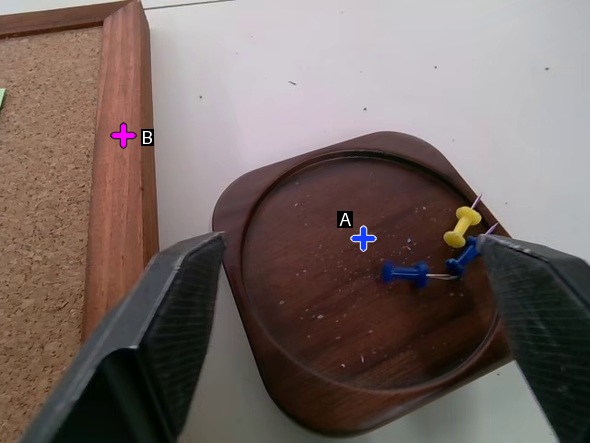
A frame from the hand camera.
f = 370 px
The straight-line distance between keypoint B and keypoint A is 10.2 centimeters.
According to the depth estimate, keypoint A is 13.0 centimeters from the camera.
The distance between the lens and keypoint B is 14.4 centimeters.
